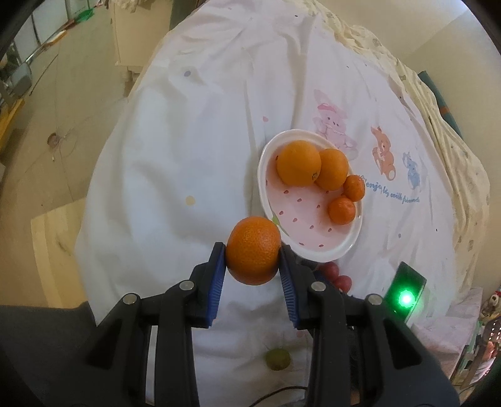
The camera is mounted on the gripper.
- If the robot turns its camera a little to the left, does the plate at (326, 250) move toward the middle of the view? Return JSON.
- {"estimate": "no"}
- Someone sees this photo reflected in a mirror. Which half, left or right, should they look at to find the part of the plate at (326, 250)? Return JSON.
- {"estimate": "left"}
